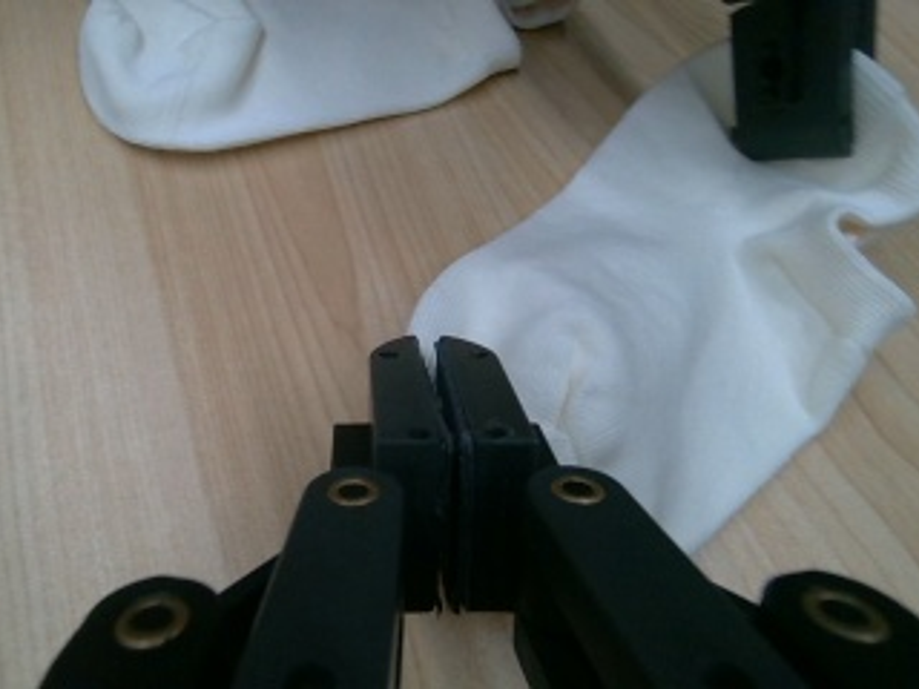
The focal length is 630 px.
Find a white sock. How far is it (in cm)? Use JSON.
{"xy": [684, 386], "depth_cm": 12.2}
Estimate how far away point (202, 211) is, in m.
0.153
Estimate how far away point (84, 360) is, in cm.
13.3
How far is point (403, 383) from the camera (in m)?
0.089
